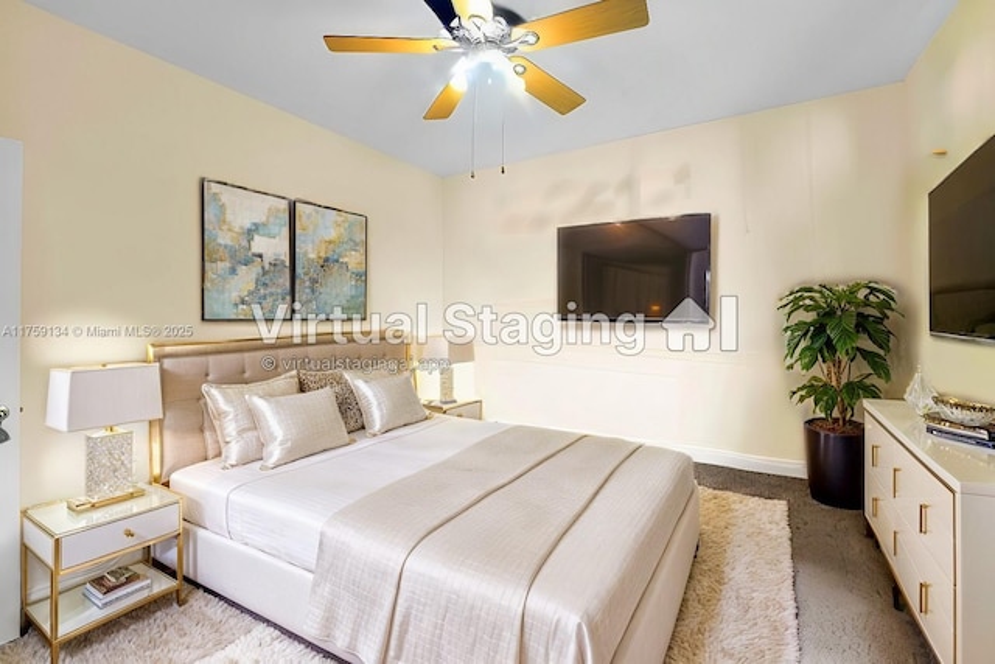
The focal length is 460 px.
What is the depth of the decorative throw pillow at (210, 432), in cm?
254.9
